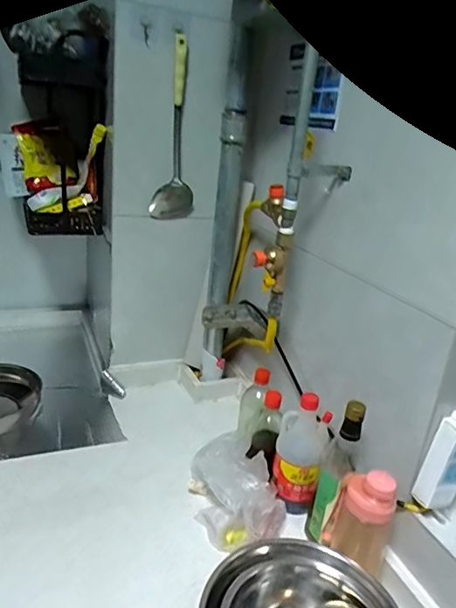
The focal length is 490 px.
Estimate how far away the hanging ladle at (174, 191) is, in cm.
106.2
